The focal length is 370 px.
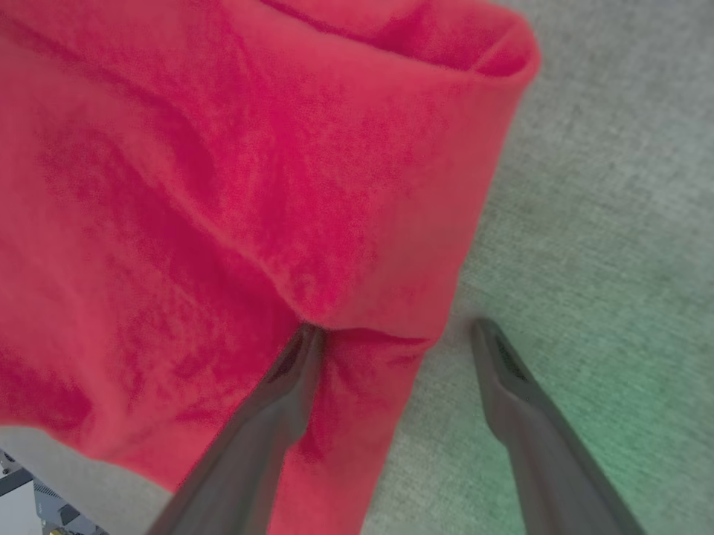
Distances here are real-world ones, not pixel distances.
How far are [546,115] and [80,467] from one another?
22.9 centimetres

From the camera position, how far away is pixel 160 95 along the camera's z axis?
10.9cm

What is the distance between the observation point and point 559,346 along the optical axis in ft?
0.28

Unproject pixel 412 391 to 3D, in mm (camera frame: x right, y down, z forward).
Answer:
(15, 34, 99)

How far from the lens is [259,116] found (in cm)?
9.8

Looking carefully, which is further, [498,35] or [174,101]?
[174,101]

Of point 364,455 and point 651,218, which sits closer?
point 651,218

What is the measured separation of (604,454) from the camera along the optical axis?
85 millimetres

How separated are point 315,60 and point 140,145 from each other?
6.0 cm

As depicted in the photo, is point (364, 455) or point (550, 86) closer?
point (550, 86)

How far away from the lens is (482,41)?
0.08 meters

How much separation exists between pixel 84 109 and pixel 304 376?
0.10 metres

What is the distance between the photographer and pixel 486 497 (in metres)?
0.10

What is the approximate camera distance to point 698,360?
75 mm

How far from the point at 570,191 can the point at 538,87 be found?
2.5 centimetres

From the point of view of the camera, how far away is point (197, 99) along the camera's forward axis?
104mm

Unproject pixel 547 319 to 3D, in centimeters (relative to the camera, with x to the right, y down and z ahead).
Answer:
(4.6, 1.3, 8.4)
